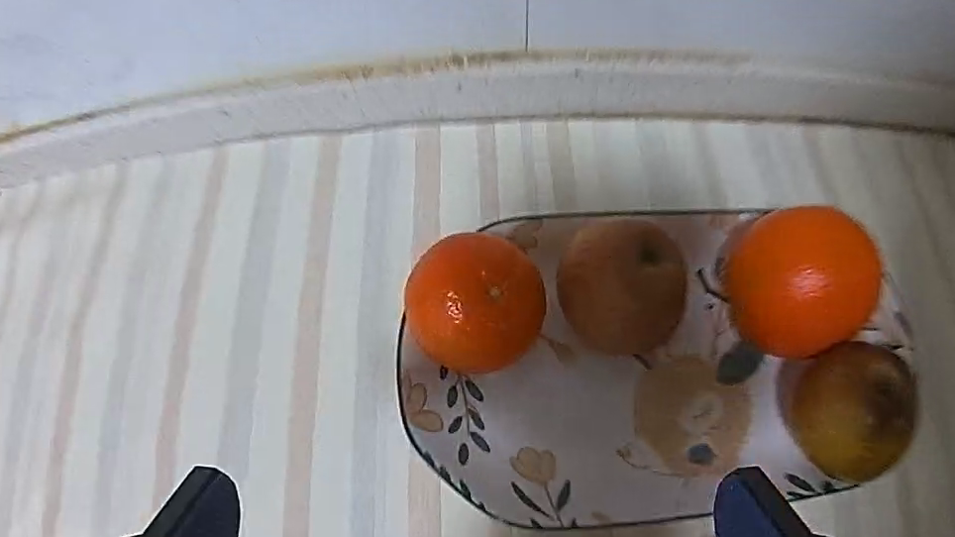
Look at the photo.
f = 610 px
<question>The patterned plate @ column 571, row 435 doesn't move. Which direction in the frame, up or down, does the brown apple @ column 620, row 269 have to travel to reach it?
[A] down
[B] up</question>
<answer>A</answer>
<question>Is the brown apple less than 3.2 centimeters wide?
[A] No
[B] Yes</question>
<answer>A</answer>
